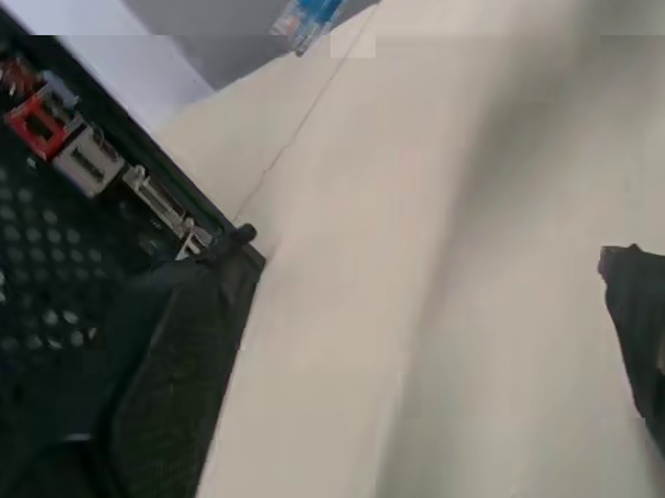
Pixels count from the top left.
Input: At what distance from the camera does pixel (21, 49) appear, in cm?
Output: 22.1 centimeters
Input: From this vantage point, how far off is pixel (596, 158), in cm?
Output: 18.9 centimeters
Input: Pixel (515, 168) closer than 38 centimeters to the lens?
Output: yes
